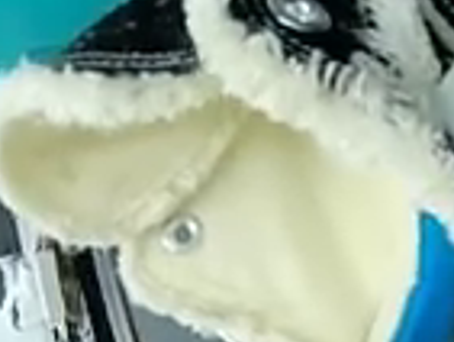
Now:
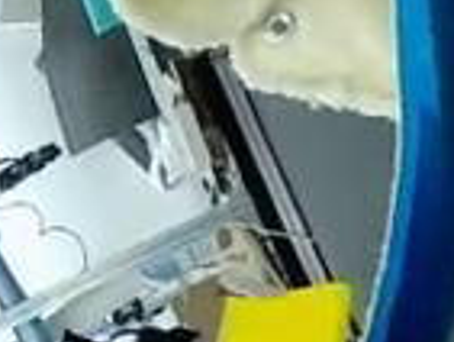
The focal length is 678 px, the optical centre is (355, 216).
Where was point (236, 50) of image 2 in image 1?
[127, 253]
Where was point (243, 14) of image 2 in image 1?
[141, 212]
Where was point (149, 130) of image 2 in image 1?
[8, 266]
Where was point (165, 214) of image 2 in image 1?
out of view
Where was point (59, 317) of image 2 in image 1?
out of view
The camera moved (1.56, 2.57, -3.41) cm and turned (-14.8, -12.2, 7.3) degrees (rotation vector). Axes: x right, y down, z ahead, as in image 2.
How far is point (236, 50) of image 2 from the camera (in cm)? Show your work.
Same point in image 1: (127, 253)
Lens distortion: too large to triangulate
Depth by eye ≈ 21.0 cm
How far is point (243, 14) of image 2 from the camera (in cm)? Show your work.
Same point in image 1: (141, 212)
Lens distortion: too large to triangulate
Depth by eye ≈ 19.8 cm
